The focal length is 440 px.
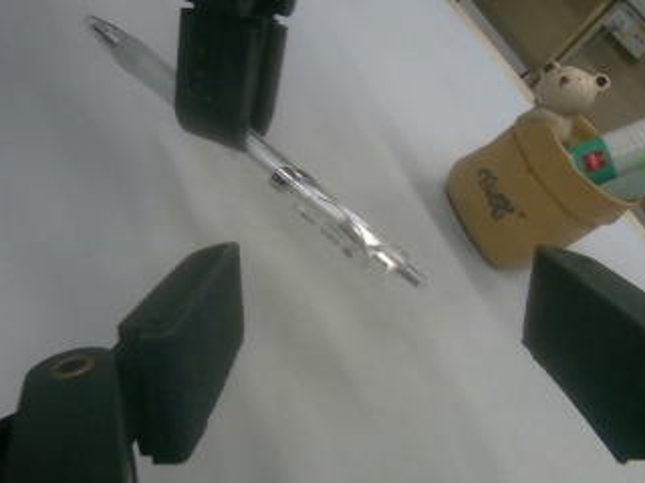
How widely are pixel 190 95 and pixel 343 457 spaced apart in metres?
0.135

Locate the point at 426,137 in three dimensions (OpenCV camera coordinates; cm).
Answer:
(7.5, -7.5, 31.2)

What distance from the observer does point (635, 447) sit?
2.68 inches

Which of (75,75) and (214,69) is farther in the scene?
(75,75)

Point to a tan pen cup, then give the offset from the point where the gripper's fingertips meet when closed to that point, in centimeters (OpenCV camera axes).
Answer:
(523, 206), offset (9.5, -2.8, 12.2)

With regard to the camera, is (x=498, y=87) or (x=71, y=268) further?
(x=498, y=87)

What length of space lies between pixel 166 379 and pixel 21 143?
0.150 metres

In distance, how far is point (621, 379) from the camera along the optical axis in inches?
2.73

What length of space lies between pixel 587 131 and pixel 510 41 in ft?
5.234

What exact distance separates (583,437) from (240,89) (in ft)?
0.768

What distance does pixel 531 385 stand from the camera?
223 millimetres

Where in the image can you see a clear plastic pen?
(321,206)

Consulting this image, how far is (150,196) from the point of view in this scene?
183mm

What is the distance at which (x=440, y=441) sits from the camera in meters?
0.180

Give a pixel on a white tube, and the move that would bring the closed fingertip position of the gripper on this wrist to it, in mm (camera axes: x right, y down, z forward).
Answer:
(617, 145), offset (145, -60, 116)

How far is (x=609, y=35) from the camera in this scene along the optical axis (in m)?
1.328

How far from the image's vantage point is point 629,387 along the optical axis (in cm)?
6.8

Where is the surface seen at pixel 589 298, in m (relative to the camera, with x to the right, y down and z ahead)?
(0.049, 0.010, 0.077)

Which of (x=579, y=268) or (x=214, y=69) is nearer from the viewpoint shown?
(x=579, y=268)

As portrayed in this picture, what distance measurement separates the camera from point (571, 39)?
54.84 inches
